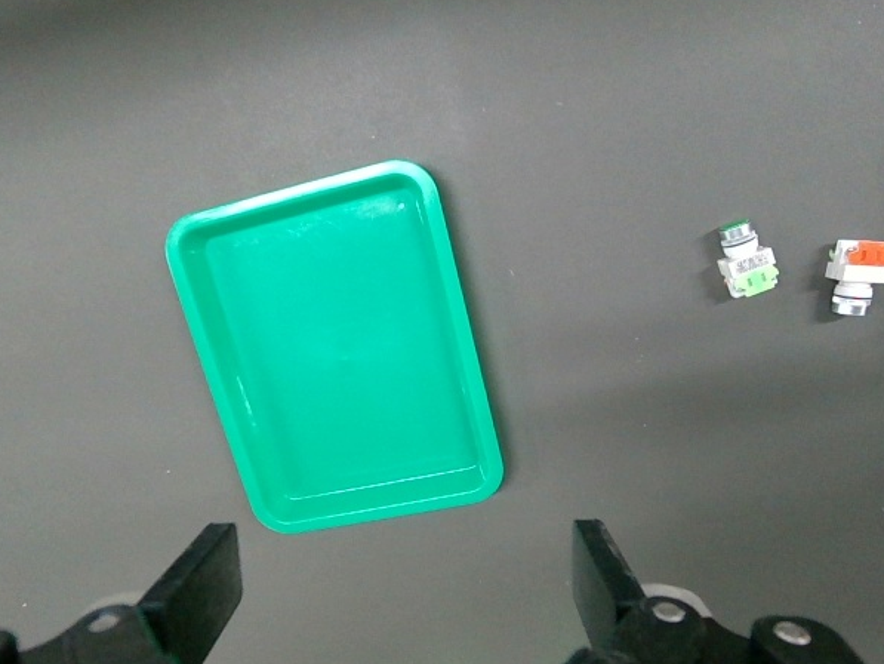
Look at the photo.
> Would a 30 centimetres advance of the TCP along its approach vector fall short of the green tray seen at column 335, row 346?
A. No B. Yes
B
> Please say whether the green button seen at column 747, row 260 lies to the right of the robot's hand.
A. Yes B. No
A
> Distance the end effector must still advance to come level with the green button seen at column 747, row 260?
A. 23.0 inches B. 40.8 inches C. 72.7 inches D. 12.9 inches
D
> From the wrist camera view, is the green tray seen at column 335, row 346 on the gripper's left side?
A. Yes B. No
A
